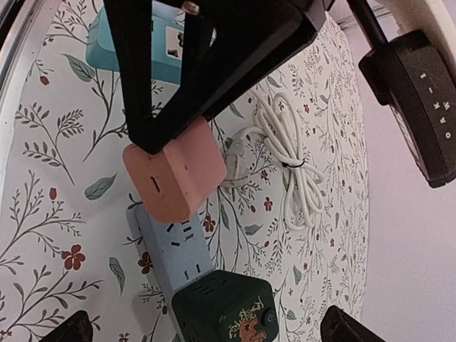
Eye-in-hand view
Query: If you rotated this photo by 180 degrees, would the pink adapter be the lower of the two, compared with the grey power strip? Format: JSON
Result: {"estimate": "yes"}
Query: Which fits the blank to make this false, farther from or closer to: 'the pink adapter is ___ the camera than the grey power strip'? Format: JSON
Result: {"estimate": "farther from"}
